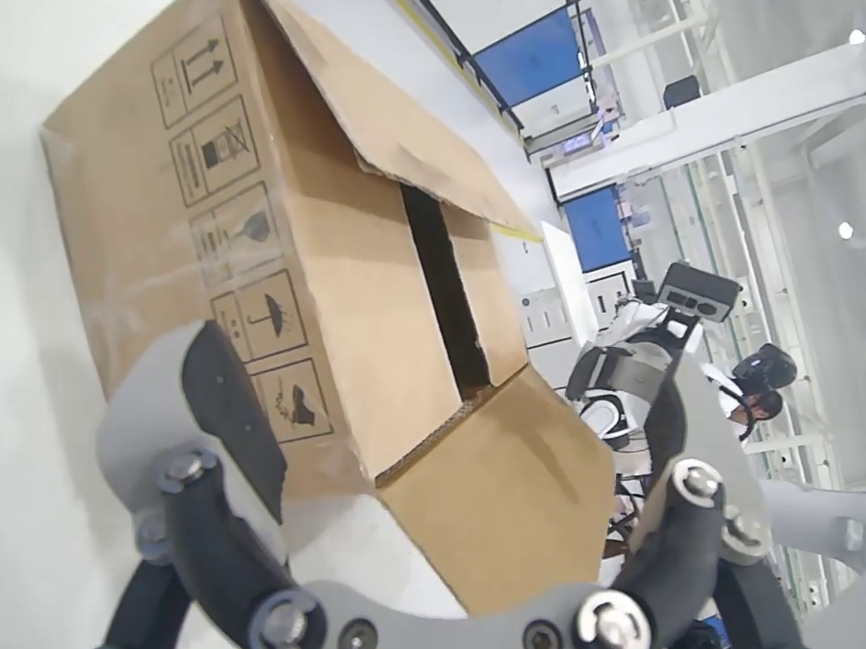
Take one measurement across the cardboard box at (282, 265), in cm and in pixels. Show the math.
Actual span ≈ 42.8 cm
Edges: (74, 94), (604, 530)
Span in pixels = √((604 - 74)² + (530 - 94)²) = 686 px
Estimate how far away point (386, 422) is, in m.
0.204
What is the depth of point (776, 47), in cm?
453.6
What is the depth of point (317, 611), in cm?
5.7
